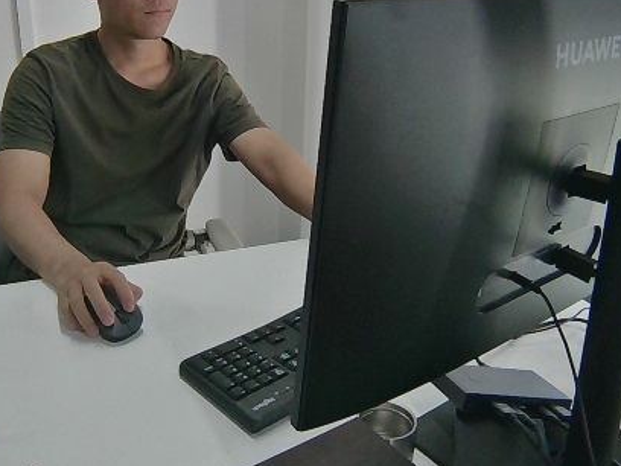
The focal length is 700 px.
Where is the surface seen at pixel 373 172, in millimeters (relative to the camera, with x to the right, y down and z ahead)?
(41, -39, 460)

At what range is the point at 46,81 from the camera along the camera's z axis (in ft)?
4.035

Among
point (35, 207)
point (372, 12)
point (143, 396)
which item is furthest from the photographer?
point (35, 207)

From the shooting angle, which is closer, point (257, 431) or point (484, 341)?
point (484, 341)

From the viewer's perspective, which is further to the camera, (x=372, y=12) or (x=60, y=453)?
(x=60, y=453)

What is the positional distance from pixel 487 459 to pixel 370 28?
16.65 inches

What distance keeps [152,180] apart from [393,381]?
879 millimetres

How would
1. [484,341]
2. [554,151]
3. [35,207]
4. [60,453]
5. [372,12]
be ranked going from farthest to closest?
1. [35,207]
2. [60,453]
3. [484,341]
4. [554,151]
5. [372,12]

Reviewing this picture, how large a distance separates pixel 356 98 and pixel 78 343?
1.928ft

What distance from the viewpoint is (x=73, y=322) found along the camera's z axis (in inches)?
35.12

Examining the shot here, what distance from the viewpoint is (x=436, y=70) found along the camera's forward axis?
0.459 m

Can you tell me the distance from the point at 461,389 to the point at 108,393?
380 mm

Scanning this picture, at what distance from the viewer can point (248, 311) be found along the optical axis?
0.954m

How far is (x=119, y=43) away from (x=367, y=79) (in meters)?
0.977

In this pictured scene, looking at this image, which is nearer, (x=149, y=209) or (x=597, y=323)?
(x=597, y=323)

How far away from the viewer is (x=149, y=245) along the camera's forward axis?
53.15 inches

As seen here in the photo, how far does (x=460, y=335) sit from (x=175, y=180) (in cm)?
87.0

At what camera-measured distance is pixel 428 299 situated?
1.818 ft

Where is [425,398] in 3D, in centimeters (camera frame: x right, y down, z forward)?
(12.7, 18.3, 79.7)

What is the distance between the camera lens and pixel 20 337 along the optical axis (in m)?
0.875

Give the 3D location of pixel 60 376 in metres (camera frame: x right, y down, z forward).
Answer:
(-0.287, 0.165, 0.803)

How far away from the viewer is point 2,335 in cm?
87.7

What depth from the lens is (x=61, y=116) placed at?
124.0 centimetres
